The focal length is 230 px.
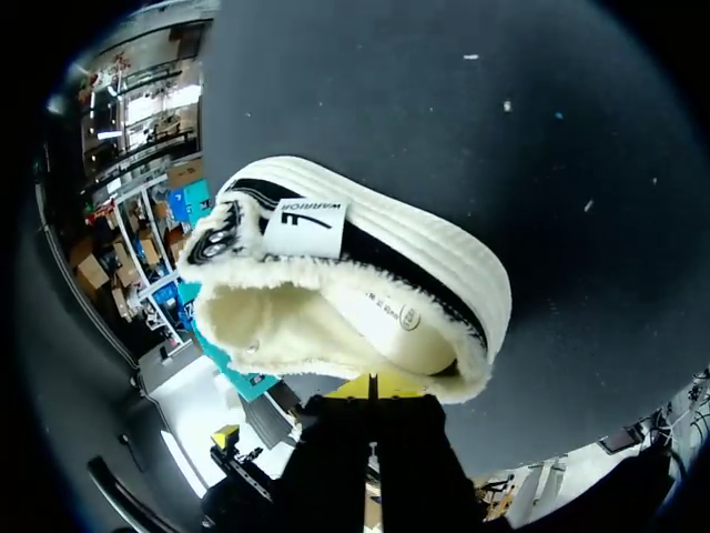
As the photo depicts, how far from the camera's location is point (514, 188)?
0.254 ft

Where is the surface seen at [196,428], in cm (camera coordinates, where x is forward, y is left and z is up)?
(231.3, 263.9, -220.0)

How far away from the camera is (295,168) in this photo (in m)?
0.138

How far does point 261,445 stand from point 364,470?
3563mm

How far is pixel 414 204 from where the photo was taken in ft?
0.376

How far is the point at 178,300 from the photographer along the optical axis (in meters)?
2.407

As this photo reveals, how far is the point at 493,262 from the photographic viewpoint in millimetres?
95

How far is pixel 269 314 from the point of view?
133mm

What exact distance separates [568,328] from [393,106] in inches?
5.55

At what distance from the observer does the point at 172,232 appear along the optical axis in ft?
6.602

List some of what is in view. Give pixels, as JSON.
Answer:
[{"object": "smooth pale insole", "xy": [388, 320]}]

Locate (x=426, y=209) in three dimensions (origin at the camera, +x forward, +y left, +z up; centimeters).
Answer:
(11.1, -2.9, 3.8)

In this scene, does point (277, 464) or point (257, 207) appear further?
point (277, 464)

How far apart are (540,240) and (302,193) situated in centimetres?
12.3

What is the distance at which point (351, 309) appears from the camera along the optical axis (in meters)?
0.137

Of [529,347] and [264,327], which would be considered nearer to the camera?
[529,347]

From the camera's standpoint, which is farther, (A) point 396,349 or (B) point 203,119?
(B) point 203,119

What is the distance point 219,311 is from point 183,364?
168.51 inches
